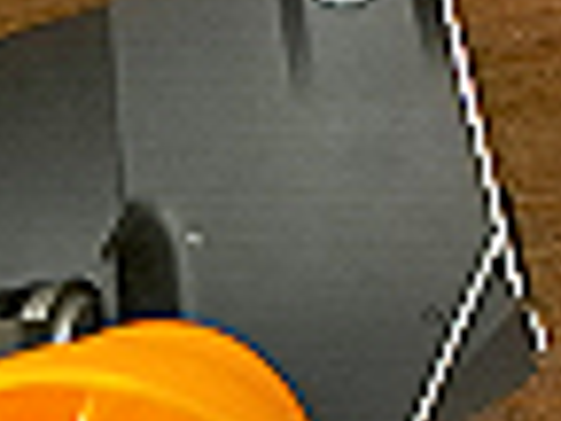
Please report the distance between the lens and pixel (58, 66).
0.562 m
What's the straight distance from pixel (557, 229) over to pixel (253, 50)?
0.306 m
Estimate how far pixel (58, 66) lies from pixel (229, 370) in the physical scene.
0.475 m
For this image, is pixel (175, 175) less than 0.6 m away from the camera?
Yes
